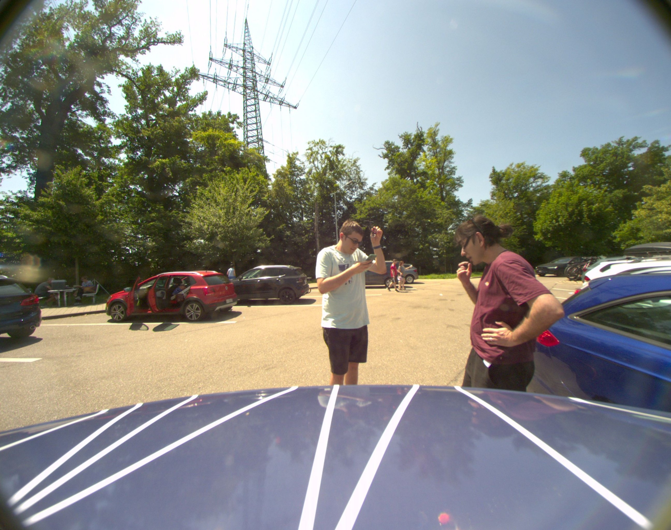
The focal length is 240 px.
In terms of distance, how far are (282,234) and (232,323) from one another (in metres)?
16.8

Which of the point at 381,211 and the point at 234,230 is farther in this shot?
the point at 381,211

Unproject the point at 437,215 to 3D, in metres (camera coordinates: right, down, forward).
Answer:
(12.02, -6.20, 28.14)

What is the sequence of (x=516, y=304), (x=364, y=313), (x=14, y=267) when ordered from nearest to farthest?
(x=516, y=304) < (x=364, y=313) < (x=14, y=267)

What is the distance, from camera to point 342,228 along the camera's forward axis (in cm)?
2981

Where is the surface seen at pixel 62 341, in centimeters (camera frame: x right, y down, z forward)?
(-679, 183, 584)

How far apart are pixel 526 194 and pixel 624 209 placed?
2826 cm

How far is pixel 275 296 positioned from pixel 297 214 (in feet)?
64.3

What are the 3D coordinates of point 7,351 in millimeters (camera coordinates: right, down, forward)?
(-7306, 1858, 5222)

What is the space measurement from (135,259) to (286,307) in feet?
55.7

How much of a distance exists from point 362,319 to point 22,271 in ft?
97.0

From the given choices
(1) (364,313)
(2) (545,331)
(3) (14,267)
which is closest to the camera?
(2) (545,331)

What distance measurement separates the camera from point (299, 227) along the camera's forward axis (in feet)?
82.8

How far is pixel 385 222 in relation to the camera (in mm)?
31893

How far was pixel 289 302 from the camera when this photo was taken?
9.58m

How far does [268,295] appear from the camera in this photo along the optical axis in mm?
9444

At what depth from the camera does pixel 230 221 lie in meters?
15.1

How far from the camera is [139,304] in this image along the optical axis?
7252 millimetres

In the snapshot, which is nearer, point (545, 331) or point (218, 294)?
point (545, 331)

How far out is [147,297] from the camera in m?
6.13

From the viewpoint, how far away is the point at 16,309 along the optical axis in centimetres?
520

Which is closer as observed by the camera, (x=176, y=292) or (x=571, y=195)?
(x=176, y=292)

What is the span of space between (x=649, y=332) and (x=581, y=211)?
32.2 m
